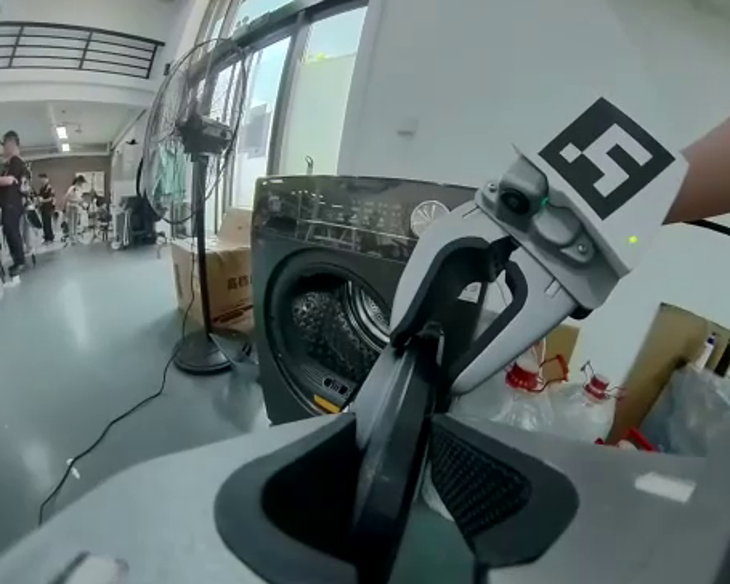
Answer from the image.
From the camera, how far is pixel x=292, y=223? Maybe 51.9 cm.
Find any machine. Give the pixel, then the depth in cm. It may not be in the frame, in which case answer "can't see it". x=313, y=296, 65.4 cm
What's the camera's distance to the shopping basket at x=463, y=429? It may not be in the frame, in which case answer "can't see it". can't see it
Need to know how much deeper pixel x=209, y=227 is than pixel x=389, y=164. Roughly 143.8 cm farther from the camera.
